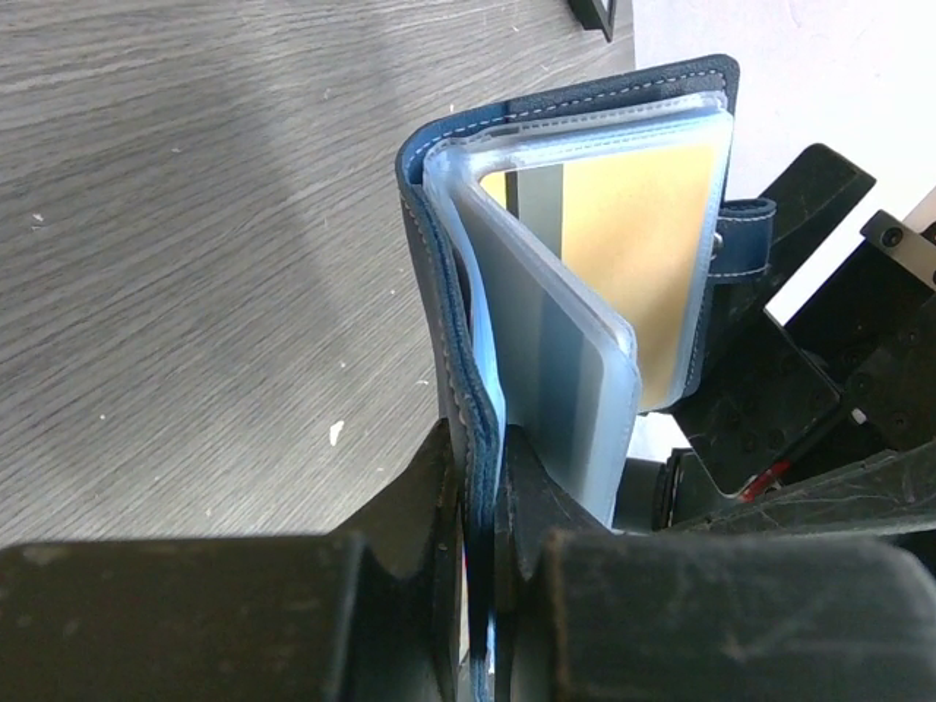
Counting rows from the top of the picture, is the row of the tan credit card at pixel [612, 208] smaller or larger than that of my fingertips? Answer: Smaller.
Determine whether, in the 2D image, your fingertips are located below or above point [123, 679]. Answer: Above.
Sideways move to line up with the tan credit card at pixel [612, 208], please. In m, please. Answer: Right 0.032 m.
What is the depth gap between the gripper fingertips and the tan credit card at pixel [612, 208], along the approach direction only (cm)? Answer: 3.4 cm.
